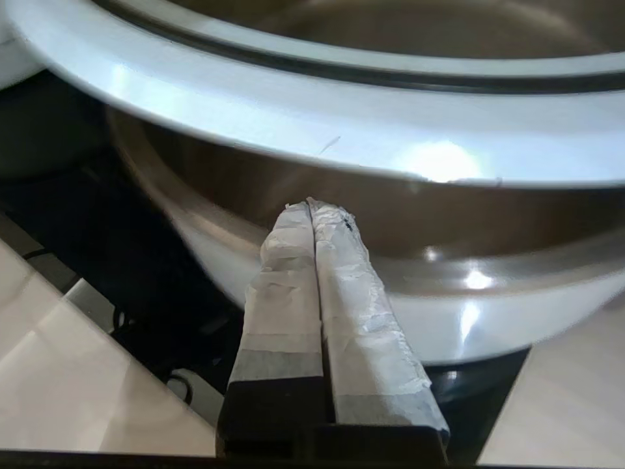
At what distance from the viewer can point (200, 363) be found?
247 mm

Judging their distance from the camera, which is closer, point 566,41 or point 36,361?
point 36,361

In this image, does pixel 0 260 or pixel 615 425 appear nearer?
pixel 615 425

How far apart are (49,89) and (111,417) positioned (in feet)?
1.210

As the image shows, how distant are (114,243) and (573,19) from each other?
1.211ft

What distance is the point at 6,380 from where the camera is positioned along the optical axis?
0.768 ft

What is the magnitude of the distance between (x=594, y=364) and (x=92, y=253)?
0.323 metres

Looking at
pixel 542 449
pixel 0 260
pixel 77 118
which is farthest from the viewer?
pixel 77 118

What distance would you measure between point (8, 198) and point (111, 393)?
21.5 cm

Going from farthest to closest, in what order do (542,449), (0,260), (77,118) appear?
(77,118), (0,260), (542,449)

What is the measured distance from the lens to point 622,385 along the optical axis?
0.227 metres

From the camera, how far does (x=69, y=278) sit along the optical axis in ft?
0.919

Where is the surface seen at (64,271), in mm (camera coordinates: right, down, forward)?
(-178, 27, 284)

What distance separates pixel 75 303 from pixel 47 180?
14.3 cm

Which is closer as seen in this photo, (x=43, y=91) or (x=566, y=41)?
(x=566, y=41)

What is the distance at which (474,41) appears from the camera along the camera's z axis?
0.328 m

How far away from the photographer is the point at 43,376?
0.768ft

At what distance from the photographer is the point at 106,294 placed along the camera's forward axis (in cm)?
27.4

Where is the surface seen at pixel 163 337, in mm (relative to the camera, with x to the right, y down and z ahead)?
(-94, 65, 256)

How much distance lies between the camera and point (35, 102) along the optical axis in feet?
1.351

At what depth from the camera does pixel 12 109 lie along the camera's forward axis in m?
0.407

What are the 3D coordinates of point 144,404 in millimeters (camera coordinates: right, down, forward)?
(-93, 94, 223)
